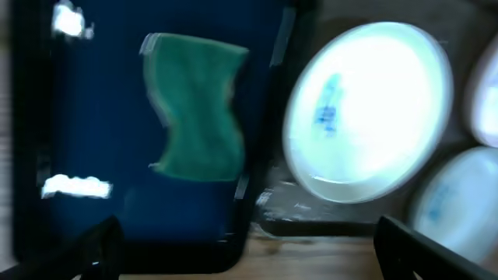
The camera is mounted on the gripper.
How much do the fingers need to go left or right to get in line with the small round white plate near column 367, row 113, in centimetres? 12.7 to the right
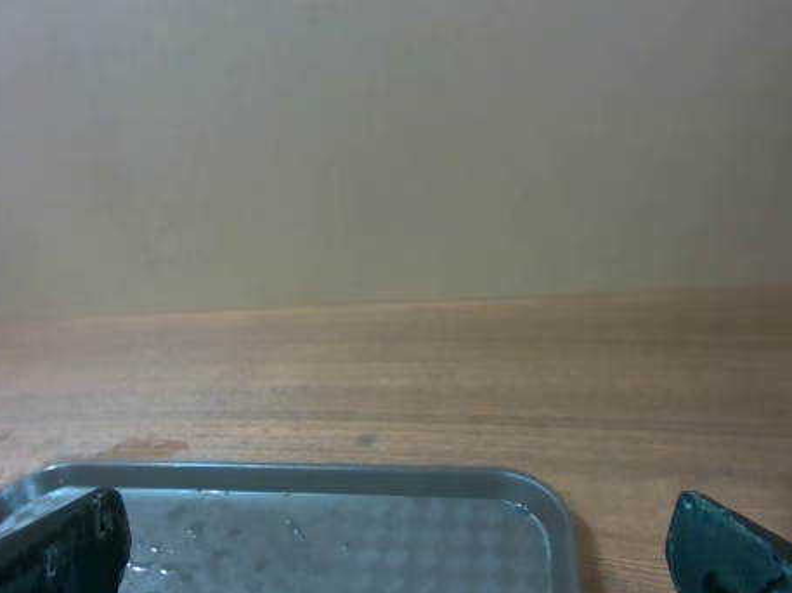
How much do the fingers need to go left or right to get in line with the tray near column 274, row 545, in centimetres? 7.6 to the left
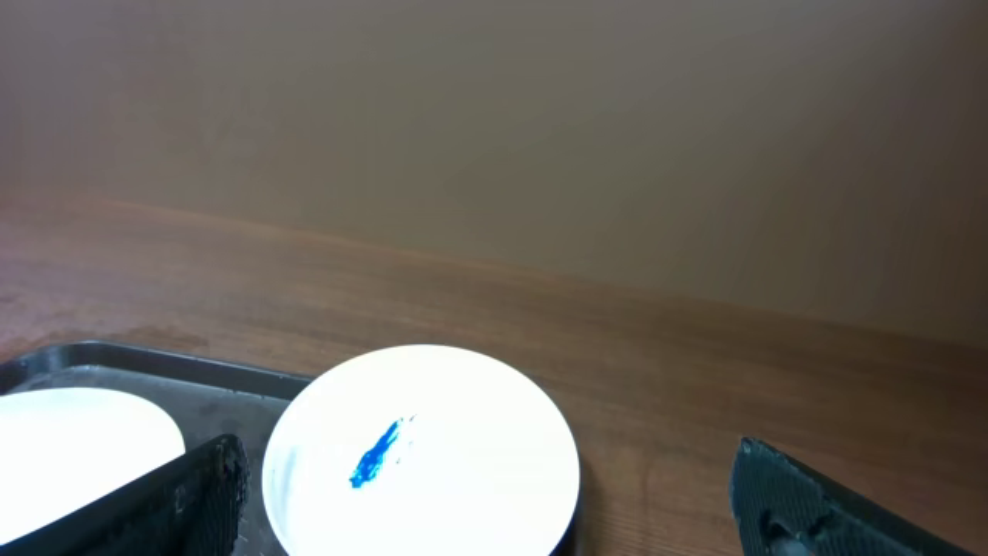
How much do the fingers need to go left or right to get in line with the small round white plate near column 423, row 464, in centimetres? 4.2 to the left
